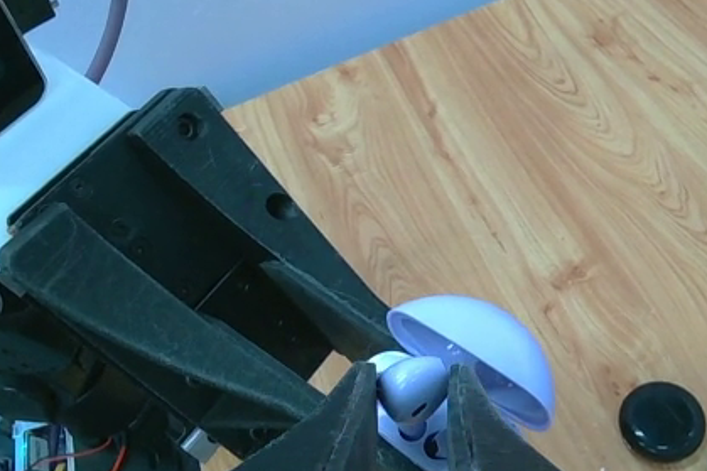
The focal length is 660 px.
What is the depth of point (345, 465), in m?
0.090
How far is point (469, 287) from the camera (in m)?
0.474
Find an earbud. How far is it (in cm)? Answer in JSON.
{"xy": [415, 384], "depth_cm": 13.8}
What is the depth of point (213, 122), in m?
0.183
